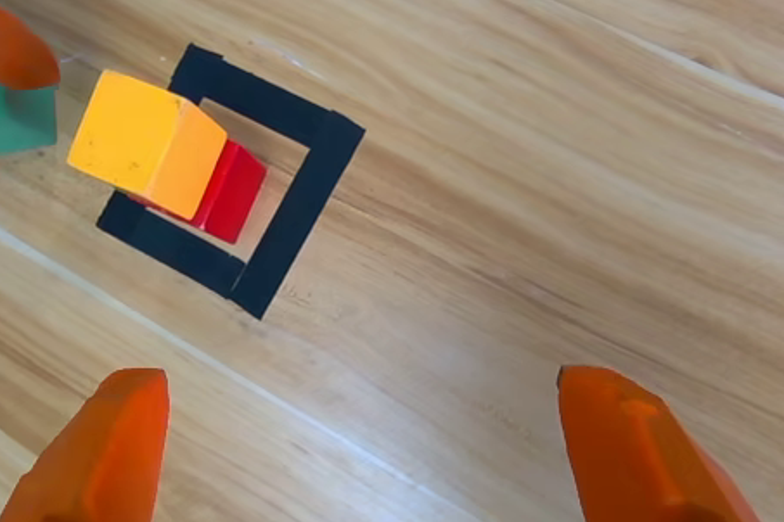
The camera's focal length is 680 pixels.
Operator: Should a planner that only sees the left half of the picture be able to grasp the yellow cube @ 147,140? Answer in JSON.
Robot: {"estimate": "yes"}
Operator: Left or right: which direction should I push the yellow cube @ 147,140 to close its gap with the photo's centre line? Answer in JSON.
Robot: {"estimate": "right"}
